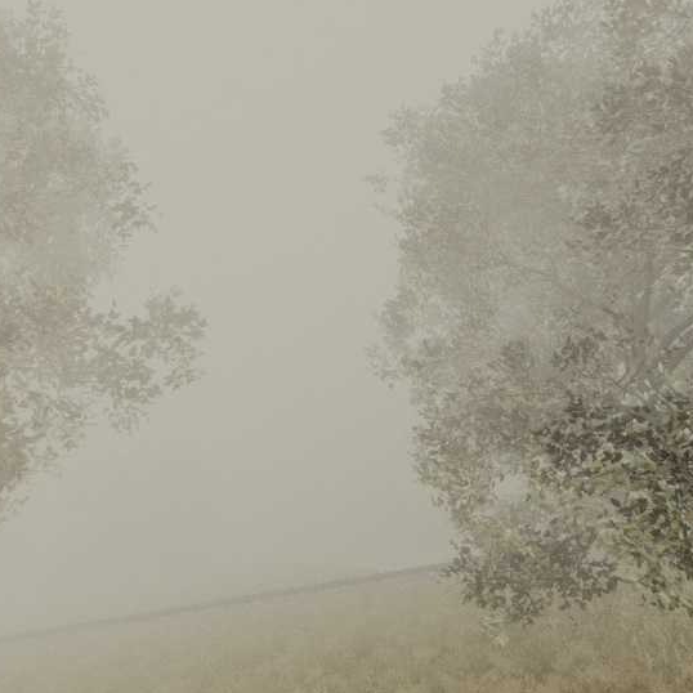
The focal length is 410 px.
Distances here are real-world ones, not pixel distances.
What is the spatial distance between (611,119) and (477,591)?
10.2m

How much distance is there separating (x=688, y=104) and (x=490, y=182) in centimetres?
572

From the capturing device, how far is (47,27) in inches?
317

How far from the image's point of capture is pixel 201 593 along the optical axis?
3443 cm

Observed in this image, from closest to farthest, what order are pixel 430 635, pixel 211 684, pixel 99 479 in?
pixel 211 684 → pixel 430 635 → pixel 99 479

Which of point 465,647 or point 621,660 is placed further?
point 465,647

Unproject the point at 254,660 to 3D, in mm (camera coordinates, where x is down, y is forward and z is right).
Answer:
(9282, 12879, -2719)

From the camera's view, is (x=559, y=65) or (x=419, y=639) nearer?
(x=559, y=65)

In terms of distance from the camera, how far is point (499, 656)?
1038 cm

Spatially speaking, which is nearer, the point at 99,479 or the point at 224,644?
the point at 224,644

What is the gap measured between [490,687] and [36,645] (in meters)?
21.7

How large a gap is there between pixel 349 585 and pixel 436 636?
14.3 meters

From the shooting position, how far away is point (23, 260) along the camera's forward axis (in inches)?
306

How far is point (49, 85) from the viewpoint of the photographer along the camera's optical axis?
7853mm

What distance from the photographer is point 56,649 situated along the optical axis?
765 inches

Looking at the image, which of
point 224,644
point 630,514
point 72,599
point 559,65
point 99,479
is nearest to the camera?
point 630,514

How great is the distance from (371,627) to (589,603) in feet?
22.5

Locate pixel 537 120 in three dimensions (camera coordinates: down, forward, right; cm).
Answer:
(-509, 886, 429)

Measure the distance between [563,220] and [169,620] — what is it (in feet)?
84.5

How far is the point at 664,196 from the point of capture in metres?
7.29
